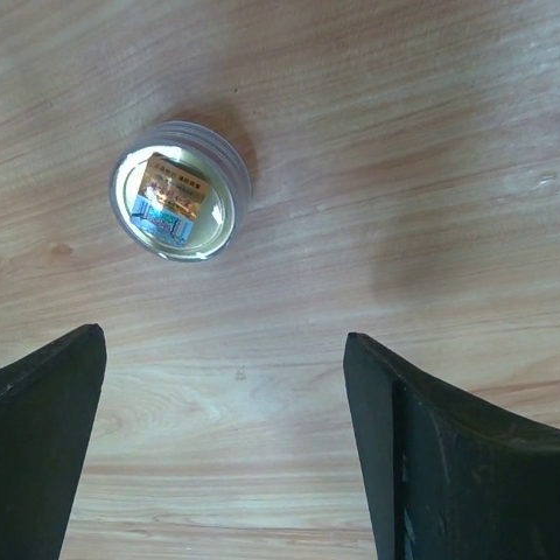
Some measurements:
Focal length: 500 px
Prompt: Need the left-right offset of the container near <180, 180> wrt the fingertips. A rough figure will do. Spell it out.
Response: one centimetre to the left

